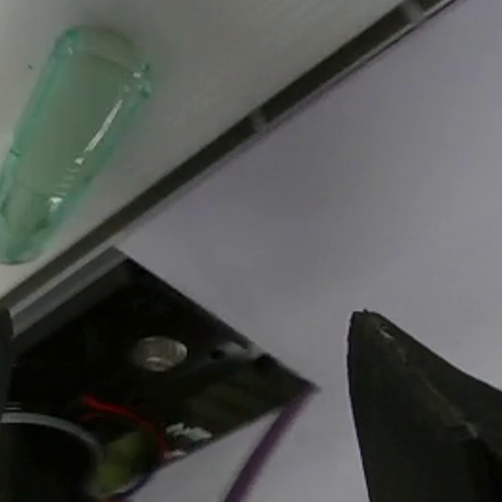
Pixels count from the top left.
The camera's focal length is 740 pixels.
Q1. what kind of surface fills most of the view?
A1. a plain whitish flat surface

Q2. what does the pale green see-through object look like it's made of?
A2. clear plastic or glass

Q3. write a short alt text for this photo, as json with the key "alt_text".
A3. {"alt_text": "a gripper's view of a pale green translucent object on a whitish surface, near a dark opening with wires in it"}

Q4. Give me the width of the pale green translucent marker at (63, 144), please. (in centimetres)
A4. around 2.6 cm

